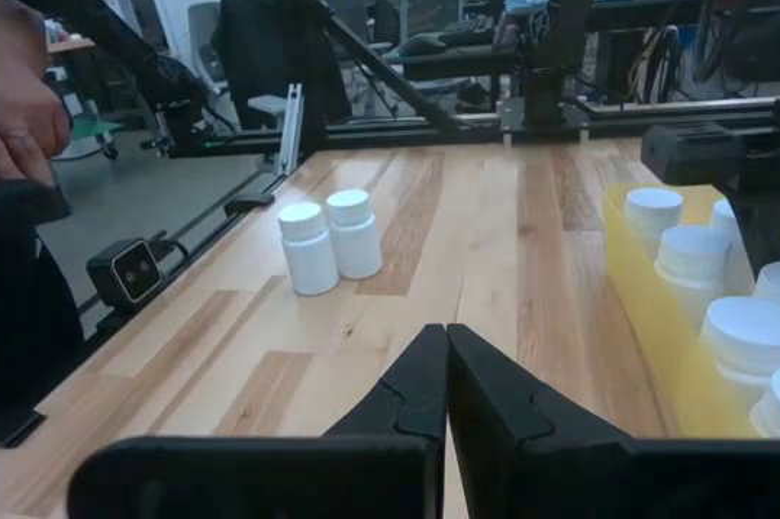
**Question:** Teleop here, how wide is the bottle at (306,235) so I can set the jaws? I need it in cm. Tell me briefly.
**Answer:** Maybe 3.7 cm.

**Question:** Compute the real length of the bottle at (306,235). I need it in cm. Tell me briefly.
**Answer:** Roughly 7.8 cm at its longest.

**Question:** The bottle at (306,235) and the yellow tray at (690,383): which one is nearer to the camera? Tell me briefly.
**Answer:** It's the yellow tray.

